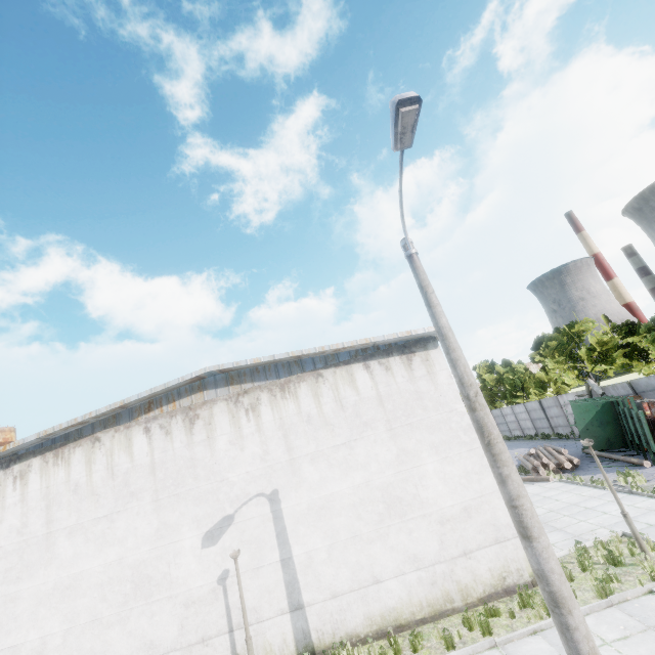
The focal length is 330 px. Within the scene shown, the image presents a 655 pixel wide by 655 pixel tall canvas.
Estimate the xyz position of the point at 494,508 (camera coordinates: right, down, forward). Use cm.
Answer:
(522, 563, 1021)

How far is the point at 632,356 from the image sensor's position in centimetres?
2942

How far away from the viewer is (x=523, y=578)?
31.4ft

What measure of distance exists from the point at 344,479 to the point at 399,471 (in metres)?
1.82

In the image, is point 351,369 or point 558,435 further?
point 558,435

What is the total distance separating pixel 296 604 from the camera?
959 cm

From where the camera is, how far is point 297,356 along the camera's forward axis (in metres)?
11.6

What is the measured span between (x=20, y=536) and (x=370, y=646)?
37.0 feet

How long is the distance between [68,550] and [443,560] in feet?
38.1

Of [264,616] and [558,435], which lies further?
[558,435]

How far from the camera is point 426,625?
9258mm

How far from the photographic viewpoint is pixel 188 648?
9.34 meters

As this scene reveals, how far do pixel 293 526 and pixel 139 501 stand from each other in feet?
16.7

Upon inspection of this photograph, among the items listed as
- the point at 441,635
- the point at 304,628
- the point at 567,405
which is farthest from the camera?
the point at 567,405

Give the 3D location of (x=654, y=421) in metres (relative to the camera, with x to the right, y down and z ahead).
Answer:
(16.55, 4.74, 16.58)

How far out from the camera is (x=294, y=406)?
1147cm

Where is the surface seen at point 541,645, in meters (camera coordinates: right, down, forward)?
(4.77, 7.07, 7.29)

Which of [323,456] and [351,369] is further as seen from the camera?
[351,369]

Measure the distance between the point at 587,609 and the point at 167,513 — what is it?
11.7 m

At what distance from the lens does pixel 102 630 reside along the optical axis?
955cm

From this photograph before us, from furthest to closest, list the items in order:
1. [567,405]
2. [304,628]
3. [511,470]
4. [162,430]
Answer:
[567,405] > [162,430] > [304,628] > [511,470]

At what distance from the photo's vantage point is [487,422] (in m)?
5.76

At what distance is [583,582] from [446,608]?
3.81m
